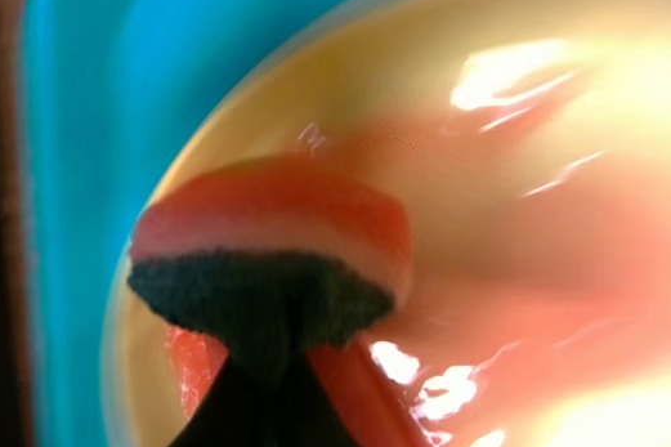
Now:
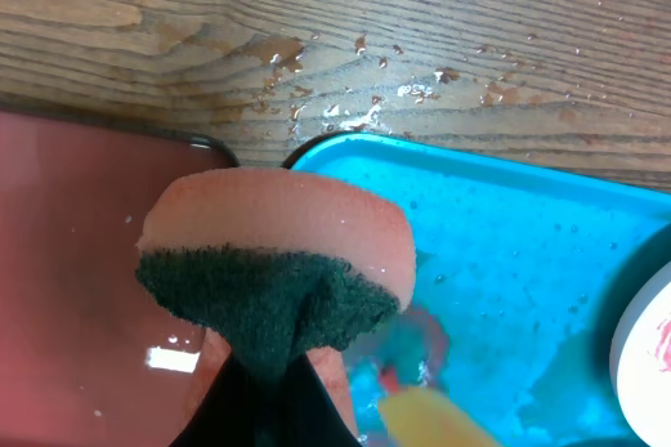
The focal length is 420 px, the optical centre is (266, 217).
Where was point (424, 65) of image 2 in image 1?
out of view
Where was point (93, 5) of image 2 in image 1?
out of view
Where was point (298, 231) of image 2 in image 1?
moved
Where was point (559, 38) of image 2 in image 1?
out of view
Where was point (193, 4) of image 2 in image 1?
out of view
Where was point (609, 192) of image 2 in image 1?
out of view
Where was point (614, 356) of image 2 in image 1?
out of view
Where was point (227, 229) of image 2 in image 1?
moved
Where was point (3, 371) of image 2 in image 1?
out of view
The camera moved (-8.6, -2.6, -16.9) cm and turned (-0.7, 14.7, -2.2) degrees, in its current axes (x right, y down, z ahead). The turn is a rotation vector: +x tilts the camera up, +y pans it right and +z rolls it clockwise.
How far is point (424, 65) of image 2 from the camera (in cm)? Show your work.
Same point in image 1: out of view, so can't triangulate
Depth ≈ 24.7 cm
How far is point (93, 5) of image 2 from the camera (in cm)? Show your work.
Same point in image 1: out of view, so can't triangulate
Depth ≈ 23.9 cm
